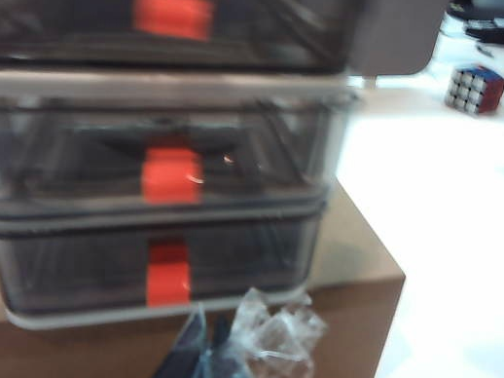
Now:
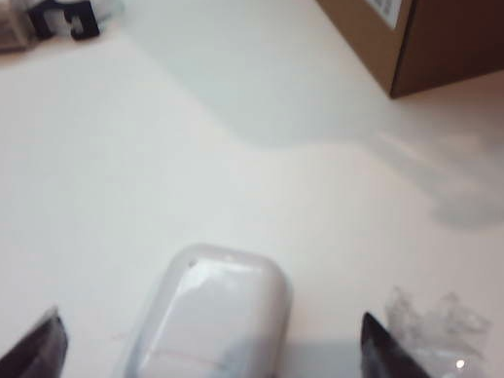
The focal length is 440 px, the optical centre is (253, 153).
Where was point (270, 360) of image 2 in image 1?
out of view
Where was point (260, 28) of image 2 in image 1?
out of view
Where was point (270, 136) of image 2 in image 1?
out of view
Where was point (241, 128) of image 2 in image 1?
out of view
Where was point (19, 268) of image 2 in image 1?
out of view
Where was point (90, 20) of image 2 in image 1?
out of view
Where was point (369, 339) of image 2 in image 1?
on the gripper
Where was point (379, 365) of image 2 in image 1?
on the gripper
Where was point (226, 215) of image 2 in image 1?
out of view
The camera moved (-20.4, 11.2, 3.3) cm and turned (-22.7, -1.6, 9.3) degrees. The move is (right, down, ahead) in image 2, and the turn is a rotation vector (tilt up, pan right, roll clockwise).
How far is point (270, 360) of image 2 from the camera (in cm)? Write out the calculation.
Same point in image 1: out of view, so can't triangulate
Depth by eye ≈ 13.8 cm
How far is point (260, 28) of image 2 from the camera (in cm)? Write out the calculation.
Same point in image 1: out of view, so can't triangulate
Depth by eye ≈ 27.6 cm
